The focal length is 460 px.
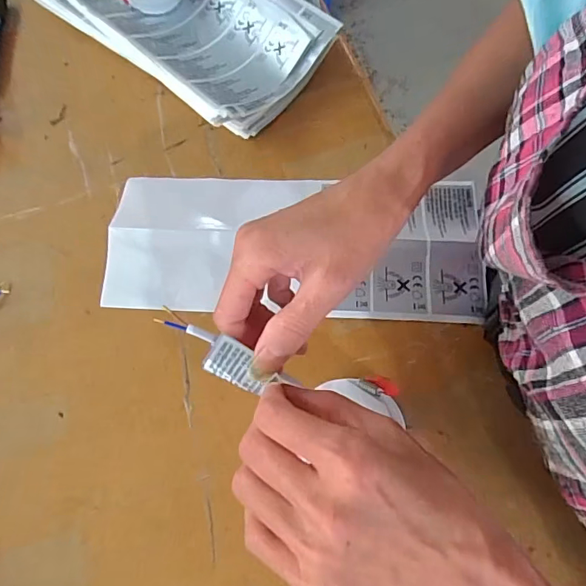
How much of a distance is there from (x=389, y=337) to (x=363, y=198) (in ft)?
0.458

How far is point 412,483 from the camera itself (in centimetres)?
19.0

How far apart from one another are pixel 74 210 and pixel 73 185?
0.087 ft

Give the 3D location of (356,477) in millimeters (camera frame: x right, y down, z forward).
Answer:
(24, 71, 180)

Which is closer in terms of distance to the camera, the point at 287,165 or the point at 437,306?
the point at 437,306

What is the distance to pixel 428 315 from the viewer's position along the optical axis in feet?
1.130

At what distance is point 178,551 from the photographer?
11.46 inches

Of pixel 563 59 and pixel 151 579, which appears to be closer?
pixel 563 59

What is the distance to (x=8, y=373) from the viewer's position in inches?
13.25

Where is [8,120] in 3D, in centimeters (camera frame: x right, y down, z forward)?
(-27.9, -16.9, 43.6)

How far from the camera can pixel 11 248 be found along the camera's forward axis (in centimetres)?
37.8

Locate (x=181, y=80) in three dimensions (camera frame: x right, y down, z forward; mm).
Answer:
(-96, -183, 390)

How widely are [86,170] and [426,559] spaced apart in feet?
1.285

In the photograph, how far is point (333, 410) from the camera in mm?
230

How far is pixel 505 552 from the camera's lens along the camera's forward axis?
0.666 ft

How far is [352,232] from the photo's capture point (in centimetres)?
22.6

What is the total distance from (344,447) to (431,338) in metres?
0.177

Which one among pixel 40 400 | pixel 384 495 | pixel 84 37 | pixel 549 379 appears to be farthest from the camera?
pixel 84 37

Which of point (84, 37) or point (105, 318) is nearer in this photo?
point (105, 318)

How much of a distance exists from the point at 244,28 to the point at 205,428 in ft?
1.182

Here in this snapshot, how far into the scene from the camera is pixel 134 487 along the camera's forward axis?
1.006 feet

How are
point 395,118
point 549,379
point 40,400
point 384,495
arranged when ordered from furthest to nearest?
point 395,118 > point 40,400 > point 549,379 > point 384,495

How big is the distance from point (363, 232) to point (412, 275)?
144mm
